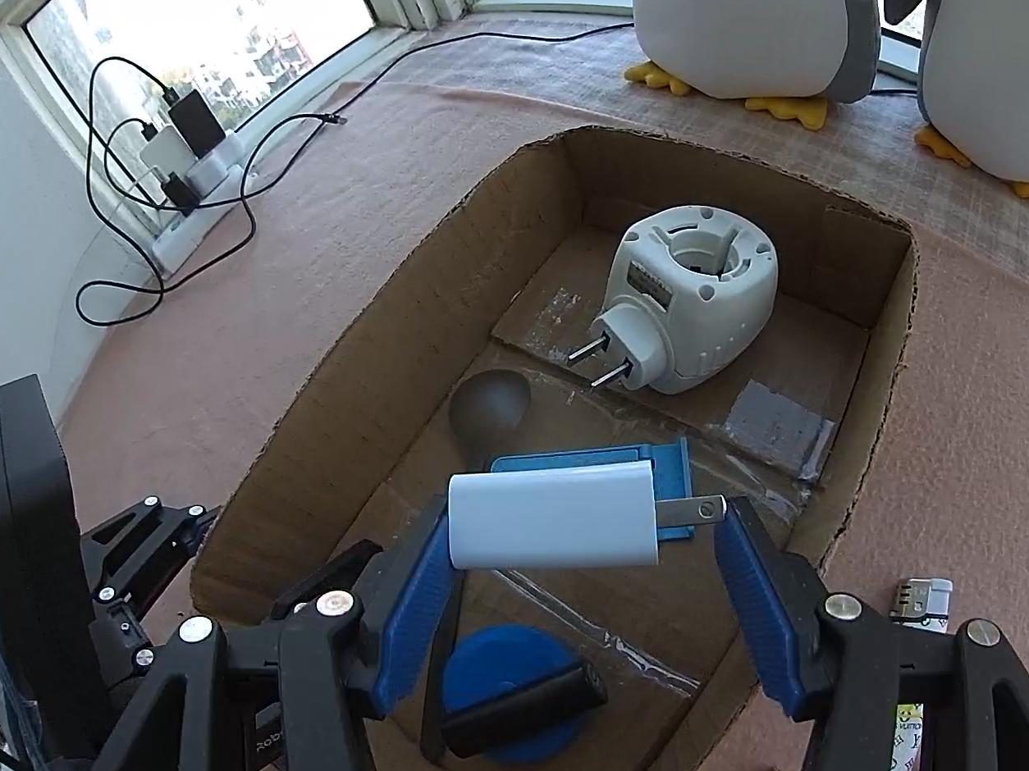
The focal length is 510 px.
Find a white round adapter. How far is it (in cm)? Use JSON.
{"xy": [695, 305], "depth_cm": 15.4}
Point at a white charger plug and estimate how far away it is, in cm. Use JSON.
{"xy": [556, 520], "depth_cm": 10.4}
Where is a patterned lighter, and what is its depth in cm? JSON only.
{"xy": [923, 599], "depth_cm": 13.7}
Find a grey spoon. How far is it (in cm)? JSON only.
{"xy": [491, 408], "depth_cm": 21.1}
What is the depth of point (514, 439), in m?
0.203
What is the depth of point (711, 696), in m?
0.130
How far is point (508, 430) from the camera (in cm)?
20.6
